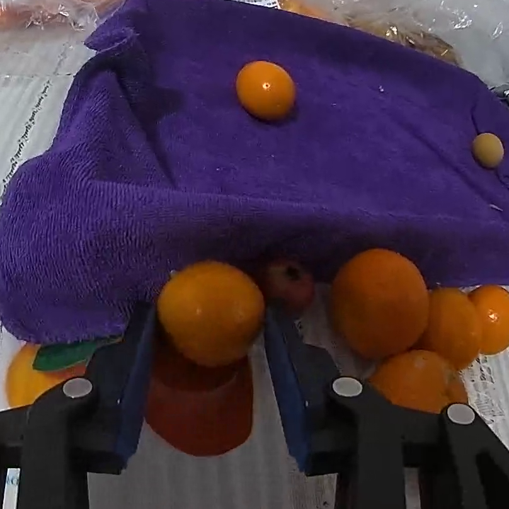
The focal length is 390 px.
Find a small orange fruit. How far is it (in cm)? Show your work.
Pixel: (267, 92)
Endpoints: (237, 91), (295, 91)
Size in the image = 295 - 237 = 58 px
True size ≈ 3.2 cm
Depth = focal length × true size / size in the image = 390 × 3.2 / 58 = 21.5 cm
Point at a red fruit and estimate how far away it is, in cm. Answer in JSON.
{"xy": [285, 280], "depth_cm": 13.1}
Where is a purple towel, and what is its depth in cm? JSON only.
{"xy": [159, 175], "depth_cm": 15.7}
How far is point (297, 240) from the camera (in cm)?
13.3
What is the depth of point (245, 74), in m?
0.202
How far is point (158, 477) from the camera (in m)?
0.097
